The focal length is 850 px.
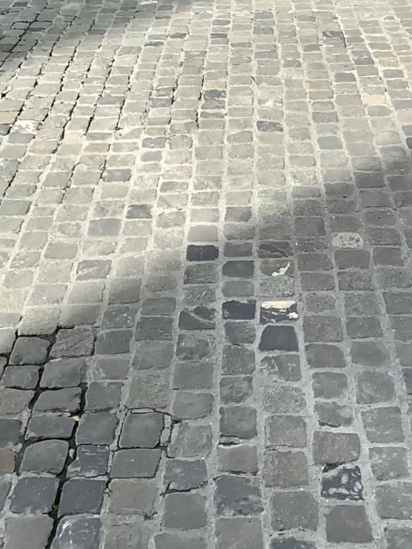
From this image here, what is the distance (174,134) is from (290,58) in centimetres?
86

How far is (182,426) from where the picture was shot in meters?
1.98

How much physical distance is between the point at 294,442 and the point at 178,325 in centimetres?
51

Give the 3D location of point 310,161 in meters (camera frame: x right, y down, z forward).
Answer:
(0.37, -0.39, 2.95)

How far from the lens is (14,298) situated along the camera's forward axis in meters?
2.42

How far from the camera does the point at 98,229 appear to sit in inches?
106

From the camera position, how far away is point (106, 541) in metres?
1.73

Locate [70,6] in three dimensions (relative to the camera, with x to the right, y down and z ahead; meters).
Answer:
(-0.72, -1.43, 4.52)

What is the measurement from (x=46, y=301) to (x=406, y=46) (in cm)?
223

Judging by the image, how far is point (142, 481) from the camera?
1854 mm

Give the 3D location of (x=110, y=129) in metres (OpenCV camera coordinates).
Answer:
(-0.36, -0.55, 3.23)

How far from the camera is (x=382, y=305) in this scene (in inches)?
89.9

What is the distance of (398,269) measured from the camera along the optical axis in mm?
2407

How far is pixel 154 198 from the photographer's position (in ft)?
9.23

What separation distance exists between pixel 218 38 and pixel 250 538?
2782mm

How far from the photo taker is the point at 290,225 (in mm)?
2627
